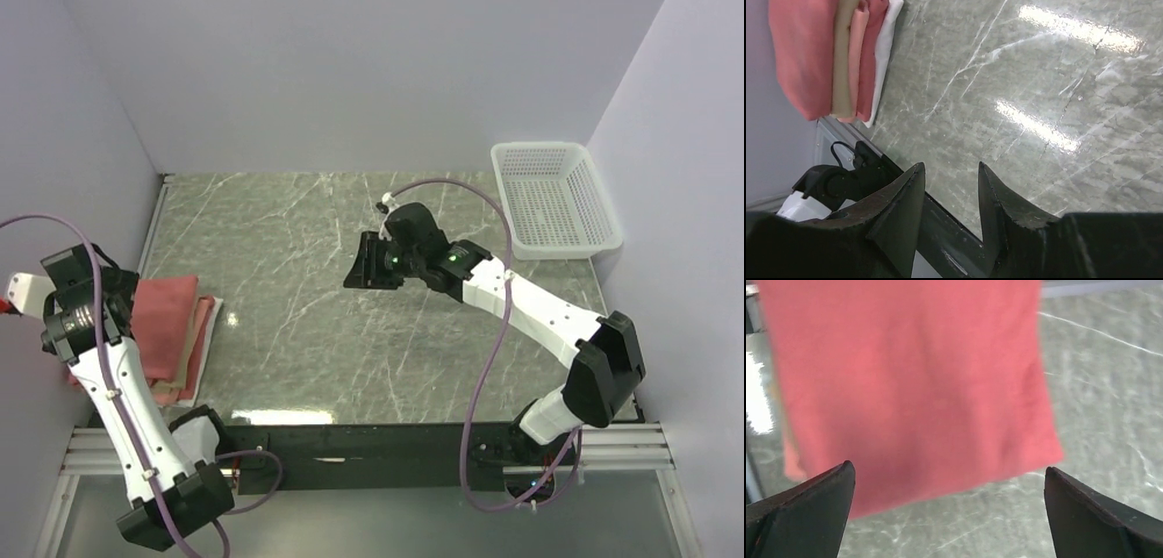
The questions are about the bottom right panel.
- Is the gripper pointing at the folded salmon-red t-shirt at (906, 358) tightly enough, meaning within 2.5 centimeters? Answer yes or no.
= no
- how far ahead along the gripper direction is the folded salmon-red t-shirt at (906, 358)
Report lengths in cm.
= 13.9
